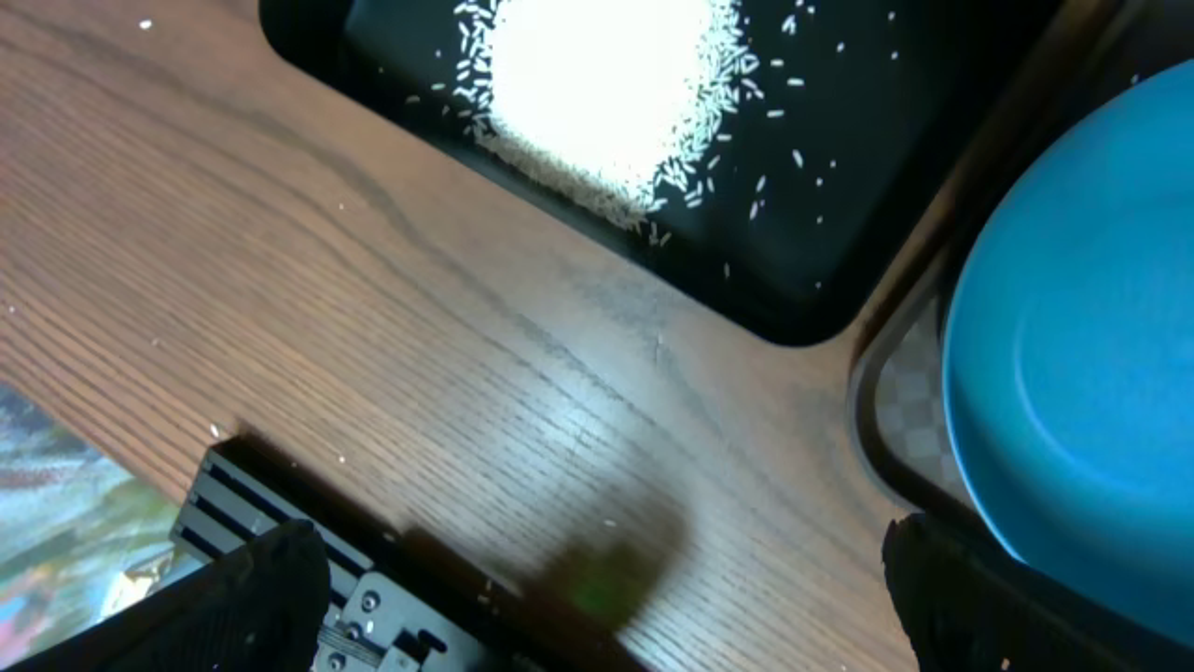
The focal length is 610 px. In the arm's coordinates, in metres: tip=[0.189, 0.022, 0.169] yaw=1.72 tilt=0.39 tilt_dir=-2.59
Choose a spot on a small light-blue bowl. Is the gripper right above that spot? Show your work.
Small light-blue bowl: at (1068, 383)
Where the gripper would land: (665, 374)
Gap right in the picture ≈ 0.161 m
Gap up in the picture ≈ 0.003 m
Picture right, in the arm's axes = (cos(yaw), sin(yaw)) = (cos(1.72), sin(1.72)) = (-0.149, 0.989)
Picture up, in the arm's axes = (-sin(yaw), cos(yaw)) = (-0.989, -0.149)
Move = gap right · picture right + gap up · picture up = 0.161 · (-0.149, 0.989) + 0.003 · (-0.989, -0.149) = (-0.027, 0.159) m
Target = tip + move = (0.189, 0.022) + (-0.027, 0.159) = (0.162, 0.181) m
Length of the move = √((-0.027)² + 0.159²) = 0.161 m
Lined up (within 0.02 m)? 0.161 ≥ 0.02, so no
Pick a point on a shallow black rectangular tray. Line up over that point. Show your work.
Shallow black rectangular tray: at (885, 114)
Where the gripper would land: (665, 374)
Gap right in the picture ≈ 0.087 m
Gap up in the picture ≈ 0.109 m
Picture right, in the arm's axes = (cos(yaw), sin(yaw)) = (cos(1.72), sin(1.72)) = (-0.149, 0.989)
Picture up, in the arm's axes = (-sin(yaw), cos(yaw)) = (-0.989, -0.149)
Move = gap right · picture right + gap up · picture up = 0.087 · (-0.149, 0.989) + 0.109 · (-0.989, -0.149) = (-0.121, 0.070) m
Target = tip + move = (0.189, 0.022) + (-0.121, 0.070) = (0.068, 0.092) m
Length of the move = √((-0.121)² + 0.070²) = 0.140 m
Lined up before moving (within 0.02 m)? 0.140 ≥ 0.02, so no
